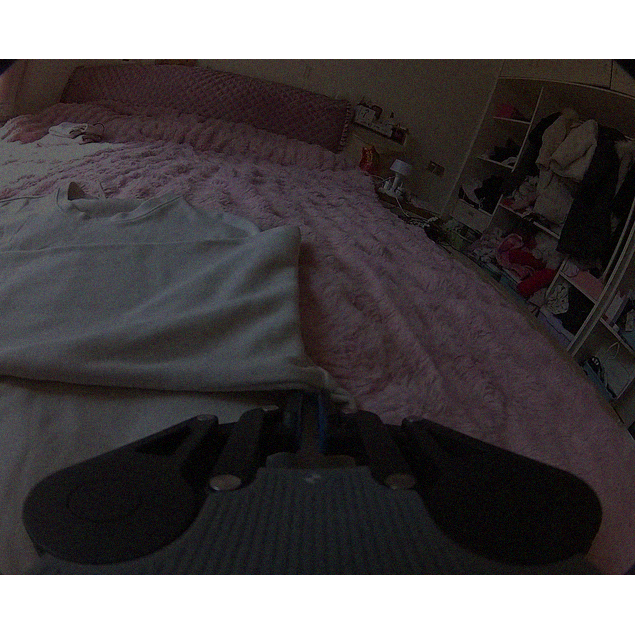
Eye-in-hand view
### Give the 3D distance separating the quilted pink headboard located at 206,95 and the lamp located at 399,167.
About 4.1 feet, straight-line.

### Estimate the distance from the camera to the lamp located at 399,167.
Approximately 4.3 feet.

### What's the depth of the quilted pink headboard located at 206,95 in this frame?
Looks like 4.4 feet.

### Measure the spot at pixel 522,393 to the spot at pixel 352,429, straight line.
I'd say 0.8 feet.

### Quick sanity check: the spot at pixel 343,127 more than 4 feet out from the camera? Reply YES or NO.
YES.

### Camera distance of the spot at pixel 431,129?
That's 6.3 feet.

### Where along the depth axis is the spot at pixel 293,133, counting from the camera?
Depth: 5.2 feet.

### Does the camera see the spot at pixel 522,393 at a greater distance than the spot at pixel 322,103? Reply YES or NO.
NO.

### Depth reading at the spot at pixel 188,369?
About 0.5 feet from the camera.

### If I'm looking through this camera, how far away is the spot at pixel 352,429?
0.3 feet or so.

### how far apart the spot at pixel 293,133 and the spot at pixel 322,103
My estimate is 1.0 feet.

